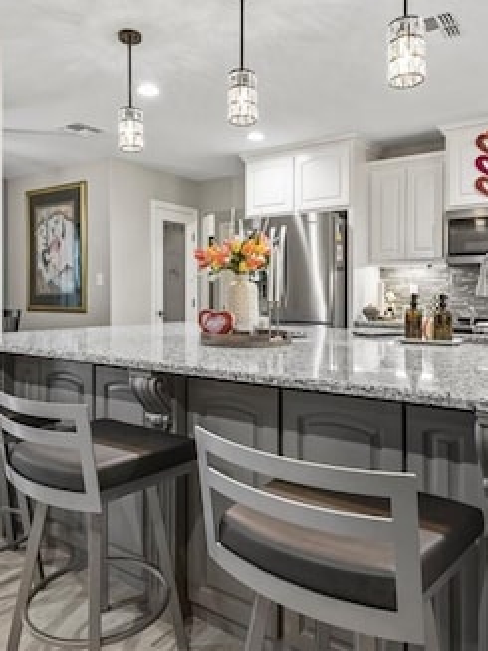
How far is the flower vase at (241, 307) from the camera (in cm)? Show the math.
Endpoints: (241, 274), (245, 332)
Real size ≈ 23.4 cm
Size in pixels = √((245 - 241)² + (332 - 274)²) = 58 px
Focal length ≈ 560 px
Distance = focal length · real size / size in pixels = 560 · 23.4 / 58 = 225.9 cm
